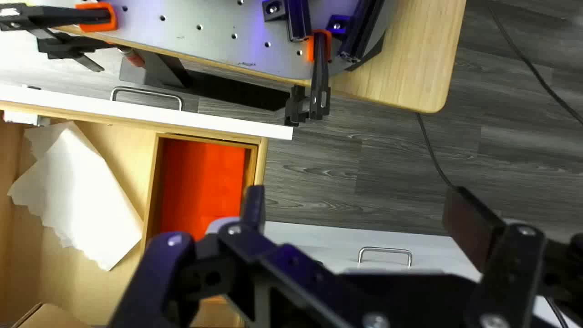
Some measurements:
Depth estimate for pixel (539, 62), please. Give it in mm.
1582mm

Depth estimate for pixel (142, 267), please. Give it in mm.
94mm

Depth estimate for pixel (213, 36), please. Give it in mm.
406mm

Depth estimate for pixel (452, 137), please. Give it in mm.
1517mm

